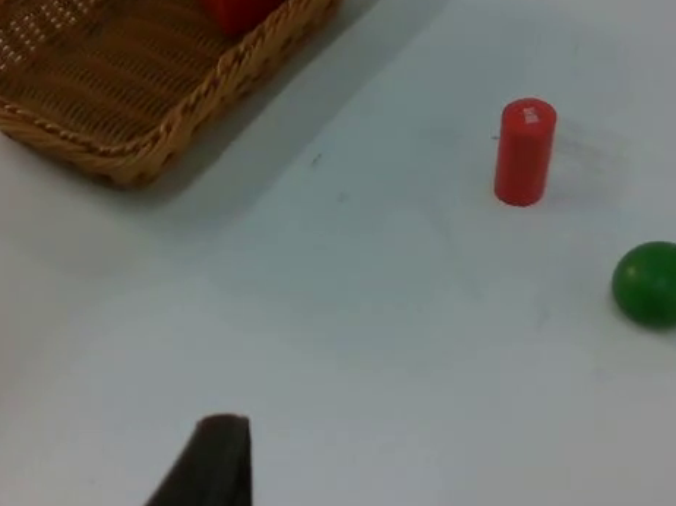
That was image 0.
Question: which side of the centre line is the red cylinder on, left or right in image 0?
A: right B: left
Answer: A

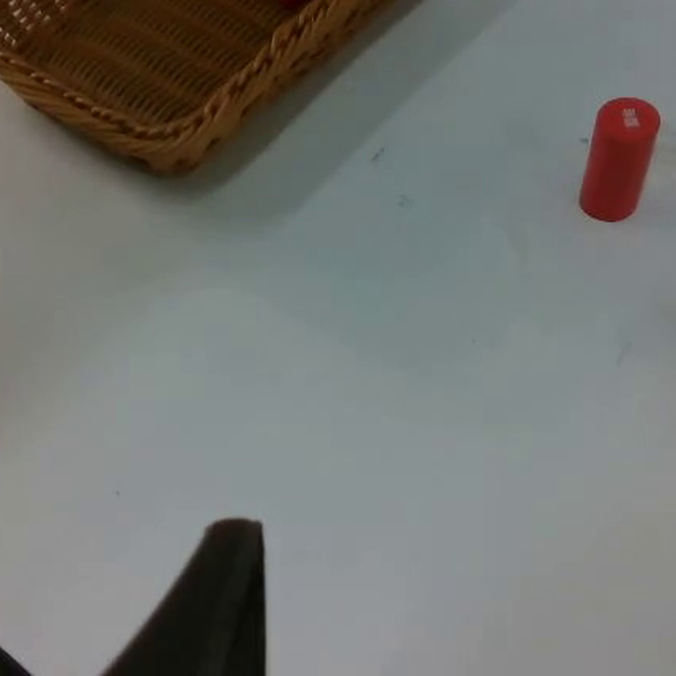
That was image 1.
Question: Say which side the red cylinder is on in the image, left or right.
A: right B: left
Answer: A

